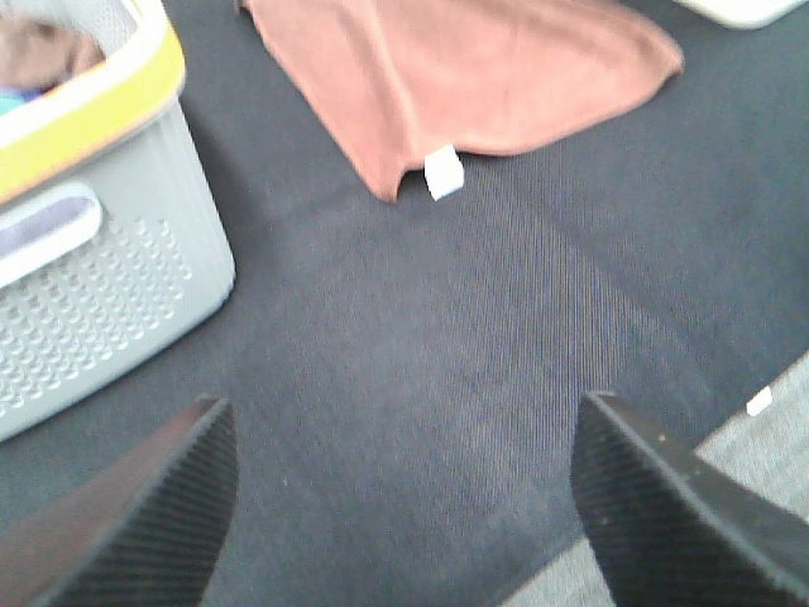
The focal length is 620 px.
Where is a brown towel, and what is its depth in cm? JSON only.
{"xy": [406, 79], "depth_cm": 56.3}
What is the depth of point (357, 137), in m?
0.520
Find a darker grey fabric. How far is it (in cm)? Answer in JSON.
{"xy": [406, 353], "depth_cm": 39.8}
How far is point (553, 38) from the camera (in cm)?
59.1
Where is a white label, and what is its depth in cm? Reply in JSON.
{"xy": [443, 165], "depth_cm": 48.5}
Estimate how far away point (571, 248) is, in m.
0.445
